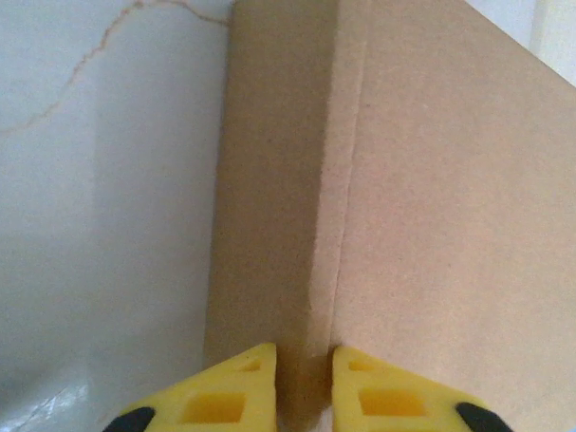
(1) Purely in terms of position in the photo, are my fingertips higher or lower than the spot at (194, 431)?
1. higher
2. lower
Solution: 1.
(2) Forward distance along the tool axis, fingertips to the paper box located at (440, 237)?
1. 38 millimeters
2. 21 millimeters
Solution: 1.
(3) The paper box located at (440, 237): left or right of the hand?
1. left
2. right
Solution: 2.
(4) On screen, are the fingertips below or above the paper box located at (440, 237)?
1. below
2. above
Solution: 1.
